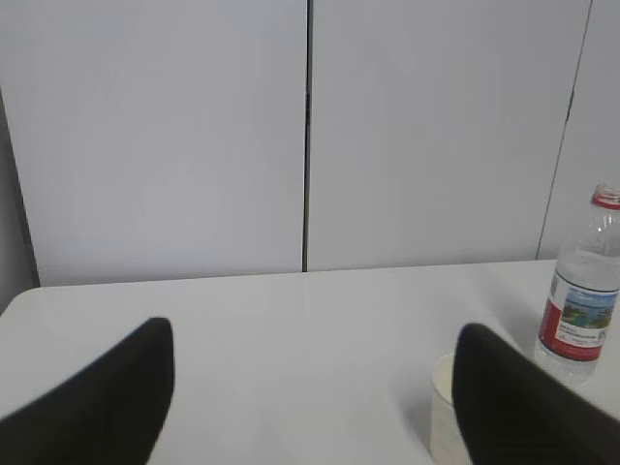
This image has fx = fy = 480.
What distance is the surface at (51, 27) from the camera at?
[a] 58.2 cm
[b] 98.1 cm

[a]

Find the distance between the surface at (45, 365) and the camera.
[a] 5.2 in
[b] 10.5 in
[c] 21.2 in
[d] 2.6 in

[c]

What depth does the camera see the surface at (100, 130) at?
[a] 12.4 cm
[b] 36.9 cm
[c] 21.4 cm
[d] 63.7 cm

[d]

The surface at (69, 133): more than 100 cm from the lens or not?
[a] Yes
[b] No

[b]

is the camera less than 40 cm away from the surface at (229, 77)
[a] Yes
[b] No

[b]

